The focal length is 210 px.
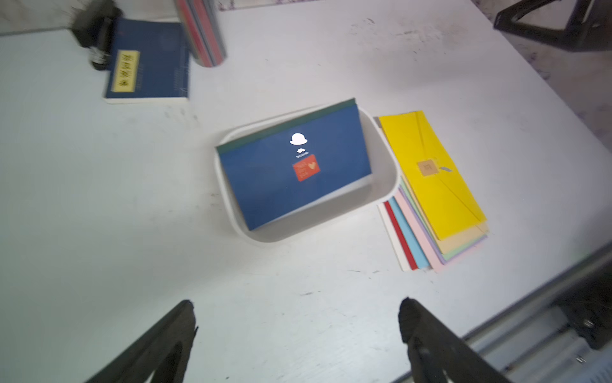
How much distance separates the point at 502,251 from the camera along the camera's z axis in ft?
1.17

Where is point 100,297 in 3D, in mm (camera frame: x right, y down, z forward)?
(-250, 126, 264)

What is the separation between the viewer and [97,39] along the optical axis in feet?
1.19

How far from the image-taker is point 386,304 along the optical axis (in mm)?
303

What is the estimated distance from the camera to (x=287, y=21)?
483mm

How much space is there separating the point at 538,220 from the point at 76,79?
84.1 centimetres

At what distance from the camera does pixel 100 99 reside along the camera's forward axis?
0.36m

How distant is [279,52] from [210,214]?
339 millimetres

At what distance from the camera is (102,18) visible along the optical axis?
1.243 ft

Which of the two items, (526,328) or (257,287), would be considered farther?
(526,328)

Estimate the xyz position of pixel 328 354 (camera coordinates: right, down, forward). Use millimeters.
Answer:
(33, 198, 274)

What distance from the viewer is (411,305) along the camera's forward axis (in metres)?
0.09

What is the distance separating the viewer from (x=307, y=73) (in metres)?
0.44

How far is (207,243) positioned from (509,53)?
815mm

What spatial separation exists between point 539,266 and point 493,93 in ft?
1.16

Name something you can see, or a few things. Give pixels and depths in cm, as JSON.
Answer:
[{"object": "green envelope", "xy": [455, 250], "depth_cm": 34.5}]

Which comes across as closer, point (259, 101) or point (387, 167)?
point (387, 167)

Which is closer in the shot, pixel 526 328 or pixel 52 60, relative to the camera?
pixel 526 328
